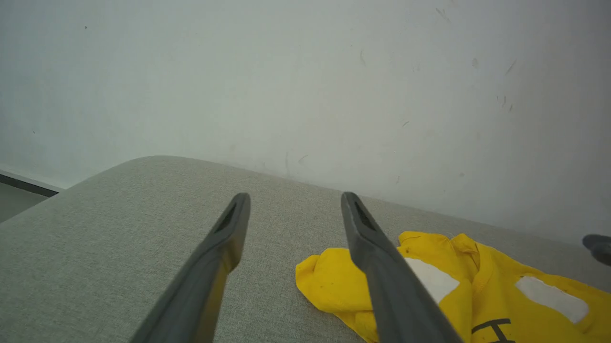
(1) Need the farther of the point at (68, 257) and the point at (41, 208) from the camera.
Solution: the point at (41, 208)
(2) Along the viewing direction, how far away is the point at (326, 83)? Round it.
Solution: 19 inches
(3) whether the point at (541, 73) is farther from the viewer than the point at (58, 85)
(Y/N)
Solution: N
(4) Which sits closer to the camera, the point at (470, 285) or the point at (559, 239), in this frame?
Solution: the point at (470, 285)
